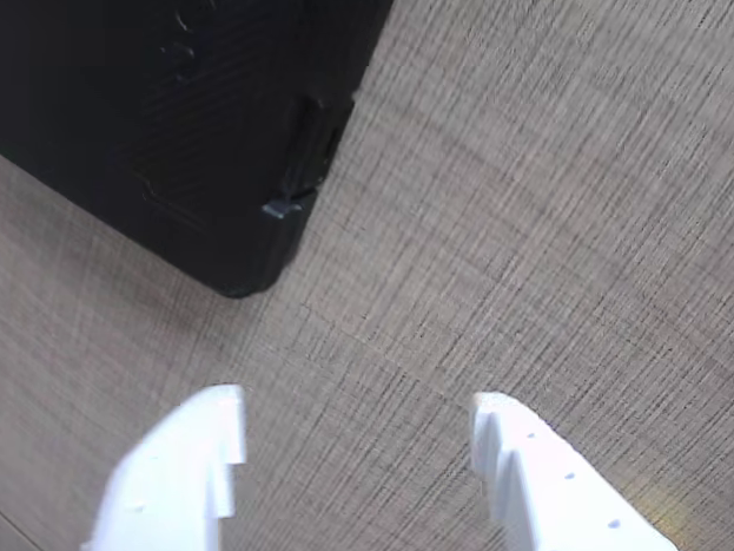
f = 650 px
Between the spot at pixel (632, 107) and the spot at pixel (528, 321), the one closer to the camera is the spot at pixel (632, 107).
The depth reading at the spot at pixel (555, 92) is 11.9 centimetres.
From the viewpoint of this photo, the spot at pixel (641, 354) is 14.0 centimetres away.
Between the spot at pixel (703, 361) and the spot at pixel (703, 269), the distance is 2.4 centimetres.
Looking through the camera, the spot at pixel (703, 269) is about 12.5 centimetres away.
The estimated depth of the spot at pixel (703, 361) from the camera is 13.4 centimetres.
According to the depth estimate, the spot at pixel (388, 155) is 13.8 centimetres from the camera.
